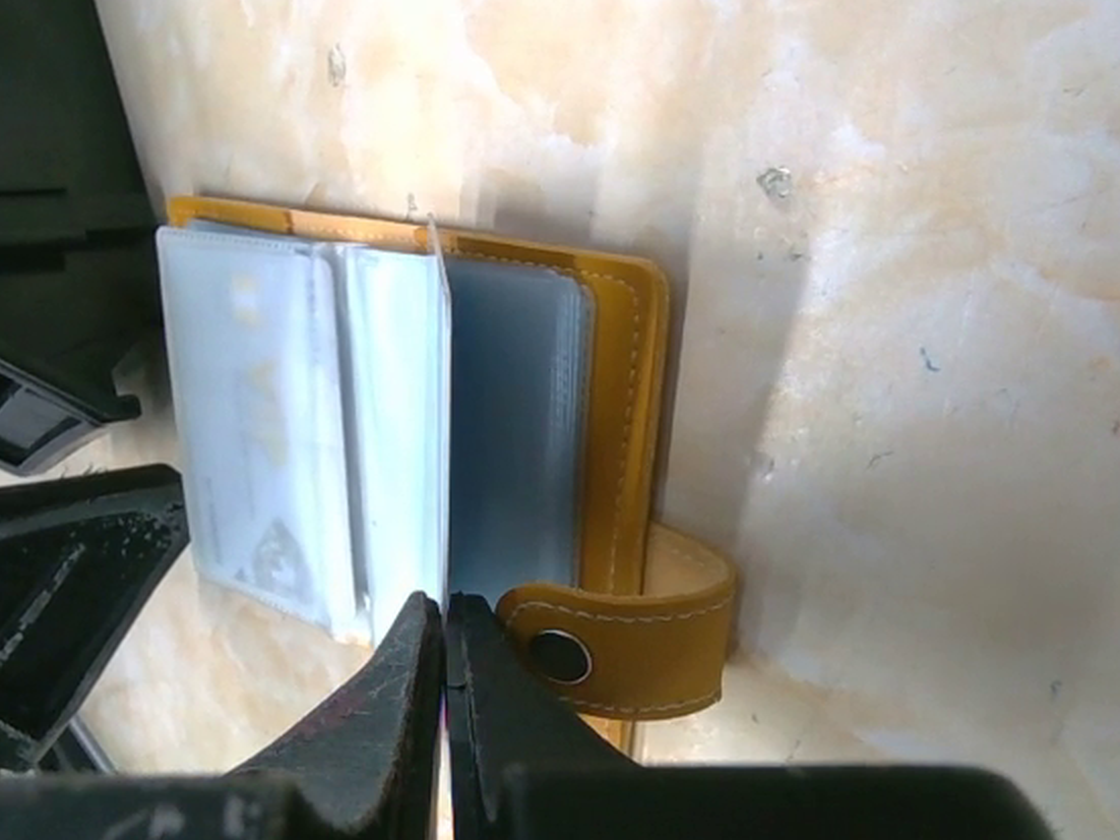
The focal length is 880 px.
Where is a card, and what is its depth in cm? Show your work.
Pixel: (261, 422)
Opposite edges: (244, 236), (276, 607)
Size in the image = √((276 − 244)² + (607 − 236)²) = 372 px
Actual size ≈ 8.8 cm
Depth = focal length × actual size ÷ size in the image = 880 × 8.8 ÷ 372 = 20.8 cm
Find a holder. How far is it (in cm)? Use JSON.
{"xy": [625, 401], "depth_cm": 14.1}
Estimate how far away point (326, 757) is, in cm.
8.0
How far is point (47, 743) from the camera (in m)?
0.230
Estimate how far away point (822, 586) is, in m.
0.125
